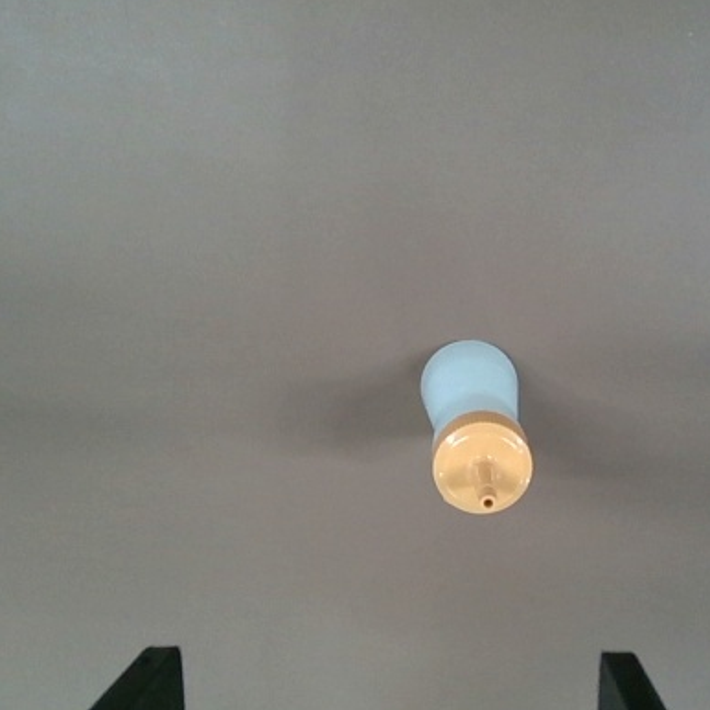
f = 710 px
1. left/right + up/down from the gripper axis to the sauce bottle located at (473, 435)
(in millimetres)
Shift 28mm right and 22mm up.
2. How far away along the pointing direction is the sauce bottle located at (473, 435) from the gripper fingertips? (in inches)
Roughly 8.4in ahead of the tips.
